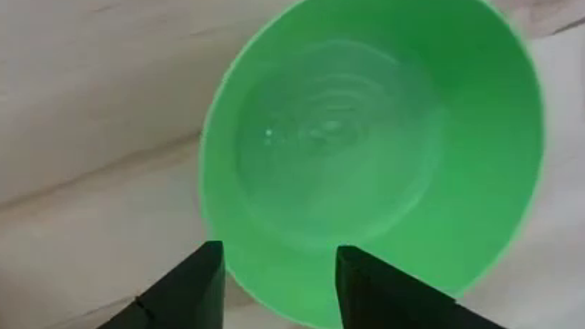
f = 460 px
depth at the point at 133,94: 0.167 meters
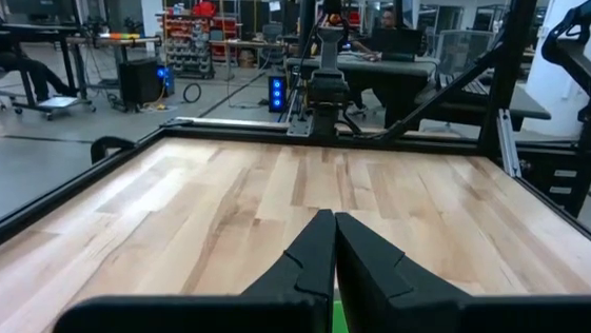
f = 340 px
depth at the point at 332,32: 0.742 meters
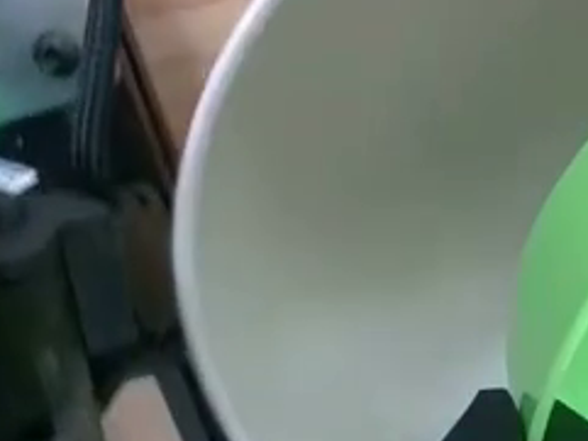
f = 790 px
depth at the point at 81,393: 0.101 meters
